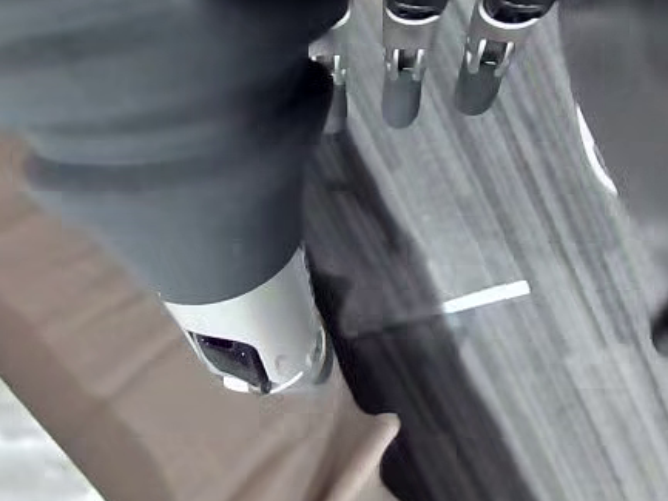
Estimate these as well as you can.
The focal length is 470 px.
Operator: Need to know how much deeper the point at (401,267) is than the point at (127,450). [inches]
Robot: 13.4
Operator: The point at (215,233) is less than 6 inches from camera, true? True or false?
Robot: true
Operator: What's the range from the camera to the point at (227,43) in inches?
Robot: 2.4
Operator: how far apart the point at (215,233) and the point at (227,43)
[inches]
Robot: 1.5
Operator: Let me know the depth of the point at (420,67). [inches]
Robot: 6.4
